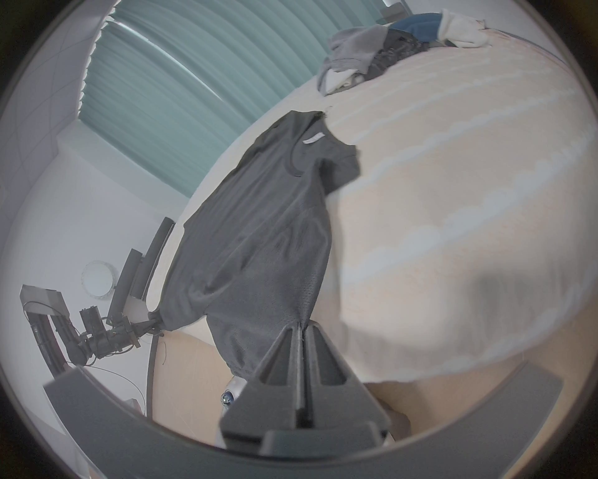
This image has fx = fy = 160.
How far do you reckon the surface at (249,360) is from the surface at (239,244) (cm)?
13.6

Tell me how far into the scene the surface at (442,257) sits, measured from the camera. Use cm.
6.8

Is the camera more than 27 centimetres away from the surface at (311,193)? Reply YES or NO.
NO

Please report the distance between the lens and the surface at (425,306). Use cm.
6.6

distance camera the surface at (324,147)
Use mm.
192

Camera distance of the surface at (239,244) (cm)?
20.4

